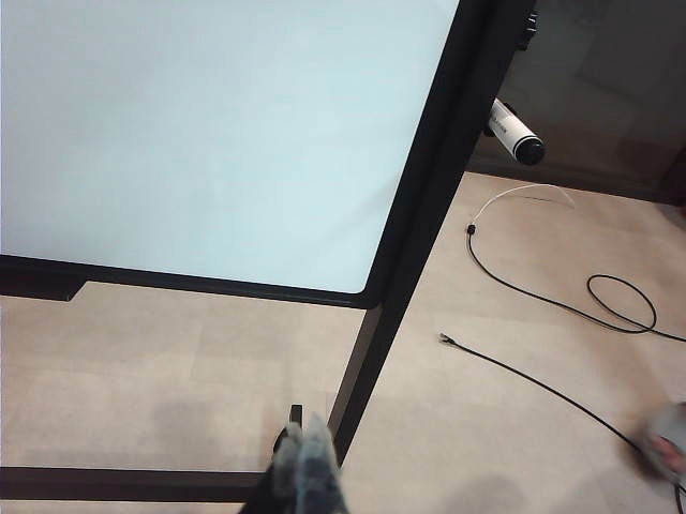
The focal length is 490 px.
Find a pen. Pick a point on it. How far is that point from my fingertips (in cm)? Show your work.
Where the fingertips would meet: at (303, 445), depth ≈ 9.6 cm
Pen: at (515, 133), depth ≈ 27.4 cm
Ahead = object depth − fingertip depth = 27.4 − 9.6 = 17.8 cm
Right of the fingertips ≈ 10.2 cm
Down from the fingertips ≈ -10.6 cm
Total distance = √(ahead² + right² + down²) = √(17.8² + 10.2² + (-10.6)²) = 23.1 cm
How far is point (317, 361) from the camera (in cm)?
123.7
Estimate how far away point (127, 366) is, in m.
1.11
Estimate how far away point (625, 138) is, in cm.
229.1
